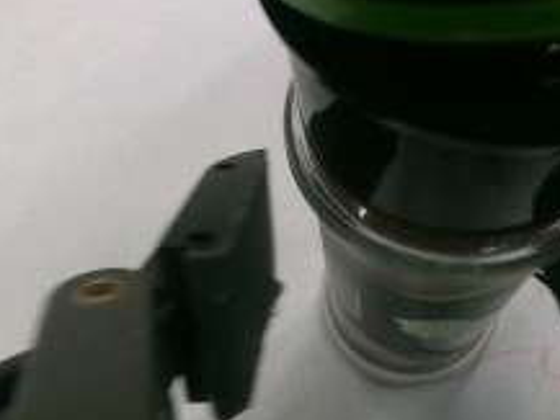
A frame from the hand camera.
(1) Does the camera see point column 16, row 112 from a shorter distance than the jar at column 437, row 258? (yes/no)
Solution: no
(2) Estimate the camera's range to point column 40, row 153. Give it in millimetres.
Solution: about 169 mm
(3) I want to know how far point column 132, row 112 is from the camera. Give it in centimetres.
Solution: about 17.2 cm
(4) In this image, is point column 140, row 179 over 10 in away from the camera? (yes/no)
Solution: no
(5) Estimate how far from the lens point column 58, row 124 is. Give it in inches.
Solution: about 6.8 in
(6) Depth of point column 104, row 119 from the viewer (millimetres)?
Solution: about 172 mm
